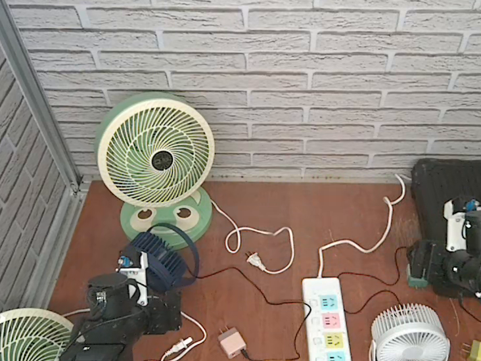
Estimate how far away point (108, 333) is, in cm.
66.8
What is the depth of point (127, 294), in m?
0.70
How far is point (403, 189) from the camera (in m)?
1.18
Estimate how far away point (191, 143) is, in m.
0.95
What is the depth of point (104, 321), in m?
0.67
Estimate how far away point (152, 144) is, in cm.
91.5
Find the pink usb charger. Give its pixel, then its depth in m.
(231, 340), 0.927 m
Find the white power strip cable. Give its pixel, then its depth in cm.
(395, 202), 118.2 cm
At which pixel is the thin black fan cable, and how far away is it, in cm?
(218, 272), 102.0 cm
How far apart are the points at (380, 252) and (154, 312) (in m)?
0.55
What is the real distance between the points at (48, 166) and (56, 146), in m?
0.05
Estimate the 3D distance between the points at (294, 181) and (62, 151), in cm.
57.8
